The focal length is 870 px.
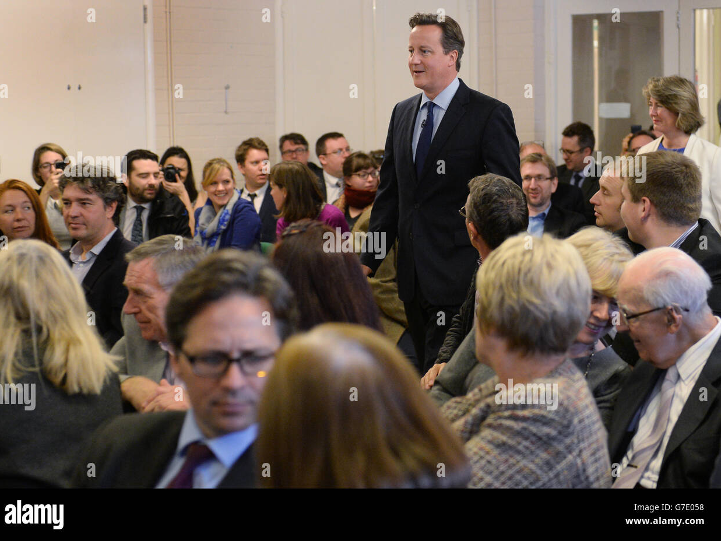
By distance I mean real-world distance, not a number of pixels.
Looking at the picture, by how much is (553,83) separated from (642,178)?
4301mm

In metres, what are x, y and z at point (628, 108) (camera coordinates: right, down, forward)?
(2.12, -1.28, 6.90)

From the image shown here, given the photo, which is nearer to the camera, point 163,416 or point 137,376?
point 163,416

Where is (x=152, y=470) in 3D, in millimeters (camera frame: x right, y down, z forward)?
(-354, 341, 1479)

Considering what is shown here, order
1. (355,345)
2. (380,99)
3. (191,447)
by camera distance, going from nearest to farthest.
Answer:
(355,345), (191,447), (380,99)

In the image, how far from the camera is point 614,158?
674 centimetres

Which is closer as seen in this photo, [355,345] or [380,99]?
[355,345]

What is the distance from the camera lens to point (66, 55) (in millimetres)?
6325

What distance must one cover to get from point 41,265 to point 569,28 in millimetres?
5759

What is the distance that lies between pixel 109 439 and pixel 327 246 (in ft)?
2.73

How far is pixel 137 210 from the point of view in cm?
524

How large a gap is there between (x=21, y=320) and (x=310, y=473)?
121 centimetres

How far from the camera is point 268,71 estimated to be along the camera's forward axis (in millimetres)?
7186

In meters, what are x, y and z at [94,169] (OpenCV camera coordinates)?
(-1.11, -0.42, 3.63)

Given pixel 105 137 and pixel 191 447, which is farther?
pixel 105 137

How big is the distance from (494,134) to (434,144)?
0.24 metres

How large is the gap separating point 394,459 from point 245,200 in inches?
159

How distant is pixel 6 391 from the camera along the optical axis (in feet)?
6.40

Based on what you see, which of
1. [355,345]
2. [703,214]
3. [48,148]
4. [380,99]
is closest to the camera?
[355,345]

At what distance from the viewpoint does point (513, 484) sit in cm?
155

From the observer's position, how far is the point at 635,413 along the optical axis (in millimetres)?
2204

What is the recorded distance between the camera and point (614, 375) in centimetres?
240

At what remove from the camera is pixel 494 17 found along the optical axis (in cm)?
686
